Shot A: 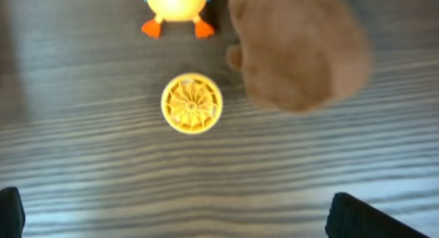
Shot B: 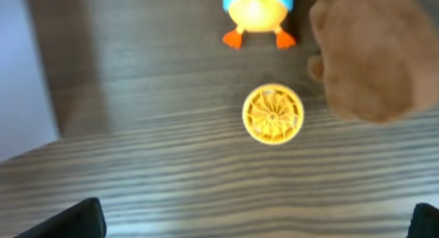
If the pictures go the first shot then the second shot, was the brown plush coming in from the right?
no
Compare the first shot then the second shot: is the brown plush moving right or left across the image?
right
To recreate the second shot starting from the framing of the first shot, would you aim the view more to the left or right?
left
